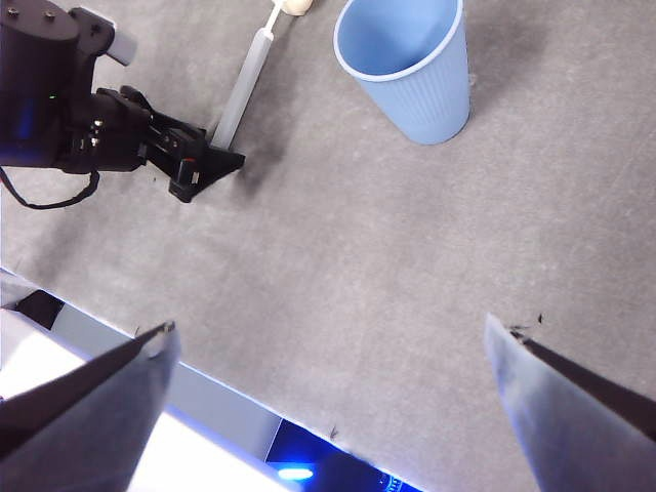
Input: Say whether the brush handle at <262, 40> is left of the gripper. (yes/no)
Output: yes
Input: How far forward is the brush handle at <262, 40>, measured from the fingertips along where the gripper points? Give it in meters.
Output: about 0.386 meters
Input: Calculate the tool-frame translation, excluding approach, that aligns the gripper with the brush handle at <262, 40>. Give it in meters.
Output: left 0.071 meters; up 0.095 meters
